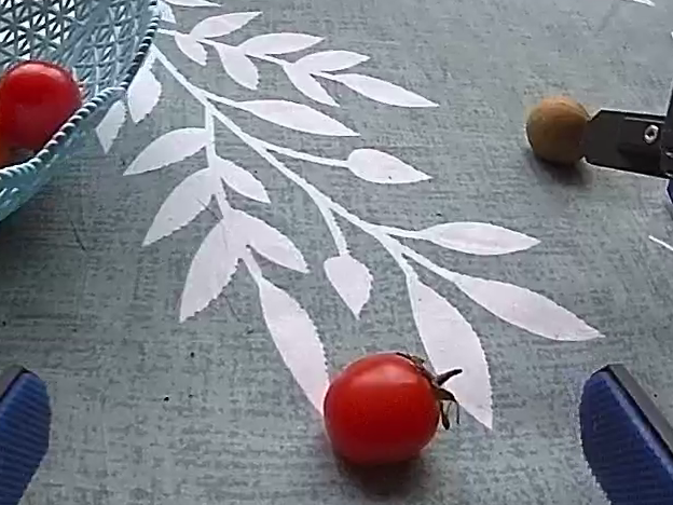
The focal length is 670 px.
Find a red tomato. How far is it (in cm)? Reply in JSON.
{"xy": [384, 408], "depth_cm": 14.4}
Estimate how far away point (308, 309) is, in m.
0.190
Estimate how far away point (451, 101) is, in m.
0.279
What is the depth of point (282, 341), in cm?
18.0
